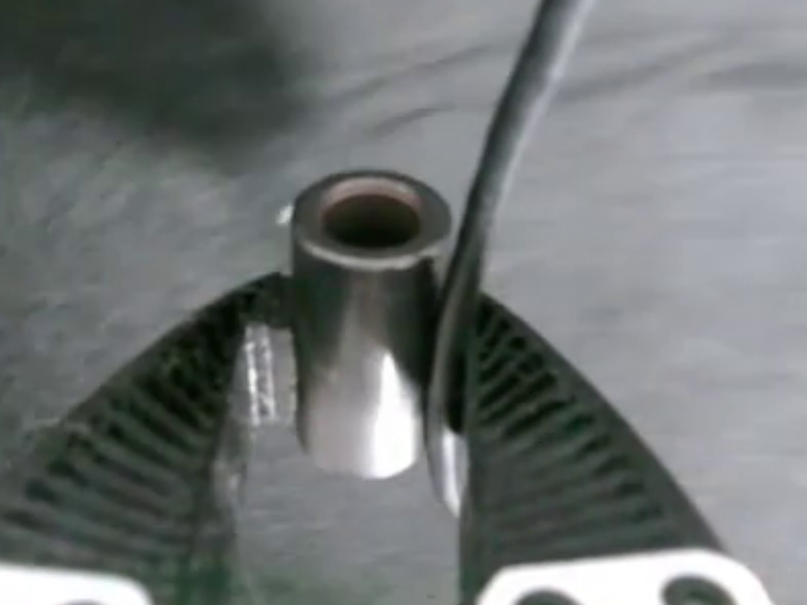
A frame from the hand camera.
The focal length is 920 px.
Estimate the camera's range to the dark metal sleeve. [centimetres]
=> ~11 cm.
The dark metal sleeve: how wide, in centimetres?
=> ~2 cm.
How long is the dark metal sleeve physically, in centimetres?
=> ~4 cm.
